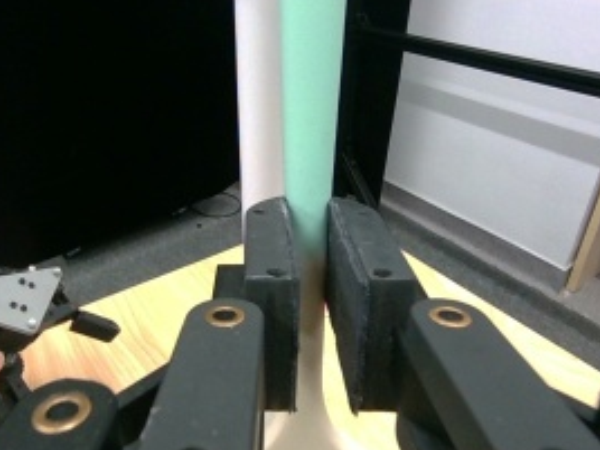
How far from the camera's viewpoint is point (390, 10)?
1.500 metres

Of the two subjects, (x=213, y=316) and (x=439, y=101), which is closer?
(x=213, y=316)

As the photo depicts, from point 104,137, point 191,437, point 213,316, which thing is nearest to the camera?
point 191,437

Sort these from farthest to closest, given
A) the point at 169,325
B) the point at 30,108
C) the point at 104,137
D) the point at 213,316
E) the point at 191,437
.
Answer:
the point at 104,137
the point at 30,108
the point at 169,325
the point at 213,316
the point at 191,437

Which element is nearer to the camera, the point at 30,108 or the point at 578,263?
the point at 30,108

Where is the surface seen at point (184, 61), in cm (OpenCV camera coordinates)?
(-33.4, -47.2, 136.9)

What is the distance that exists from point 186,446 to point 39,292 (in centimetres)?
34.7

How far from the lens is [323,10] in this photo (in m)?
0.077

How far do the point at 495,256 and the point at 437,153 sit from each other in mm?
393

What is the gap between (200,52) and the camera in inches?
54.56

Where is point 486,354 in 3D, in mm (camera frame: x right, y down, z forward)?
(23, 16, 63)

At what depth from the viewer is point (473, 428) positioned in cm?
5.4

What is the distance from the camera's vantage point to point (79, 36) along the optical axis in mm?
1156

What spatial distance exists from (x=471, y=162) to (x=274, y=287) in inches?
65.03

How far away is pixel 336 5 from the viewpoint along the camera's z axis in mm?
78

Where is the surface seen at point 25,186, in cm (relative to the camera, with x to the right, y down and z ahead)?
(-72.8, -10.0, 123.7)

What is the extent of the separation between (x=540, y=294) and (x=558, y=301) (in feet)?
0.162

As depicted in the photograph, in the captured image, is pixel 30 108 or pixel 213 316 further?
pixel 30 108

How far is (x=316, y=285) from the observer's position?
0.110m

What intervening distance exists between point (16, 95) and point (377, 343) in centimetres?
130.1

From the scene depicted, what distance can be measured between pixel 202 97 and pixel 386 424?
122.7 cm

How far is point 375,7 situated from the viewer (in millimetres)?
1457

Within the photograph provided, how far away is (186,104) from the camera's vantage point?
1436 millimetres
